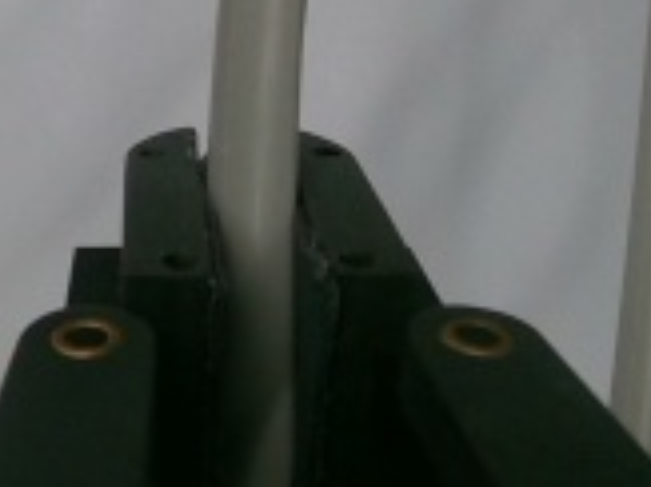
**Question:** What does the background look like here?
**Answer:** The background is a plain, pale grey surface with soft, blurry shading.

**Question:** Looking at this photo, what's the depth of point (x=101, y=413)? Tell me briefly.
**Answer:** About 6.4 centimetres.

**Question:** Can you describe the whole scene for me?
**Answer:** Dark gripper parts with two brass-coloured rings rise from the bottom of the view, with a smooth pale rod running up between the jaws. Another pale upright edge shows at the far right, and behind everything is a plain, light grey backdrop.

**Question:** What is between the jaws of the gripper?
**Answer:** A pale grey rod or tube.

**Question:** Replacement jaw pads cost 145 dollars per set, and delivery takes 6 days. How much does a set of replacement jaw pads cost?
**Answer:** A set of replacement jaw pads costs 145 dollars.

